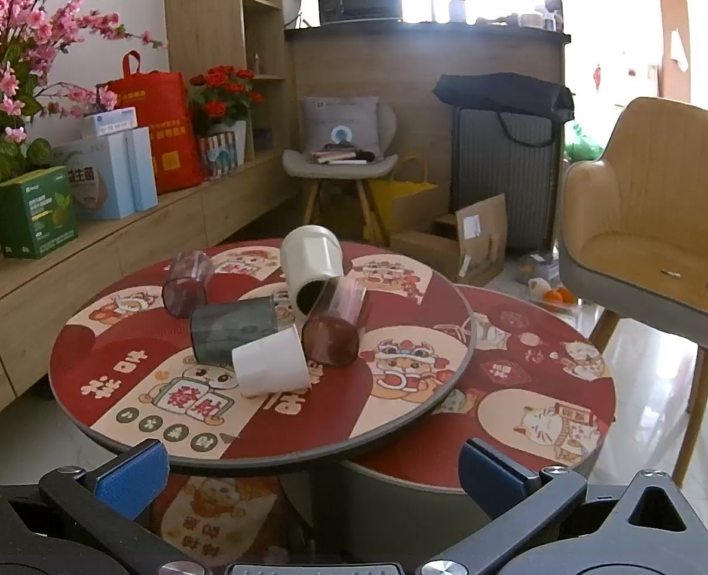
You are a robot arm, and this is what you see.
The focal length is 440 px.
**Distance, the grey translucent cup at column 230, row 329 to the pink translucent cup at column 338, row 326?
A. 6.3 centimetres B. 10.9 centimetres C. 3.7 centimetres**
B. 10.9 centimetres

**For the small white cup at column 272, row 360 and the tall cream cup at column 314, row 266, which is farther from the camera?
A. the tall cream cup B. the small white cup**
A. the tall cream cup

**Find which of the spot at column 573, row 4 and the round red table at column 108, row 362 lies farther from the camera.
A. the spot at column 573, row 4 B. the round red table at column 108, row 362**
A. the spot at column 573, row 4

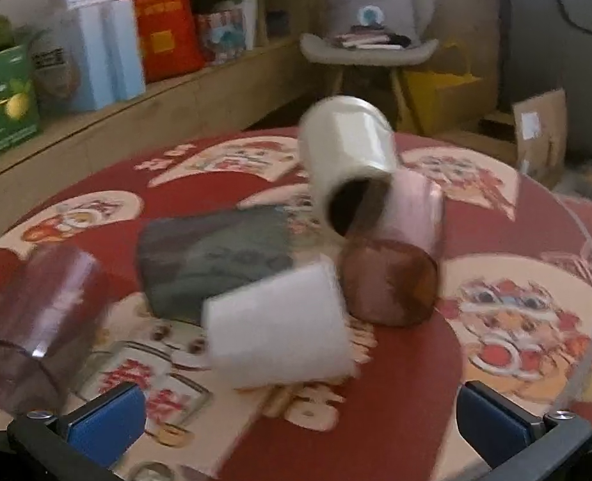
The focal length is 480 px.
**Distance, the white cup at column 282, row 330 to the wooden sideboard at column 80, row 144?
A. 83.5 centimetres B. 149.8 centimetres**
A. 83.5 centimetres

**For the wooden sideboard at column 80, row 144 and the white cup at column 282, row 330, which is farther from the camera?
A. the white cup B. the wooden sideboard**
B. the wooden sideboard

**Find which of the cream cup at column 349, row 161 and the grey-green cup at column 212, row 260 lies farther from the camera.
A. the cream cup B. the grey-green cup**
A. the cream cup

